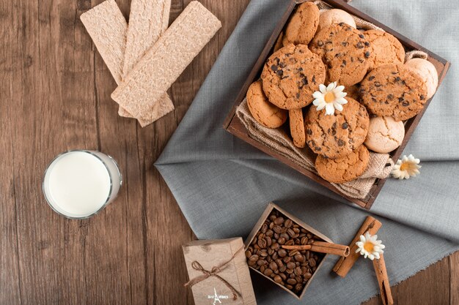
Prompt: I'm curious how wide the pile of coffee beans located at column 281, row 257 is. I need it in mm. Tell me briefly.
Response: 69 millimeters, roughly.

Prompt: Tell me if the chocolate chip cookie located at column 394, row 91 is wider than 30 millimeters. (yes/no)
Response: yes

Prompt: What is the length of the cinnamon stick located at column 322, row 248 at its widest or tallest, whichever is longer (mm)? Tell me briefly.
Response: About 70 millimeters, I think.

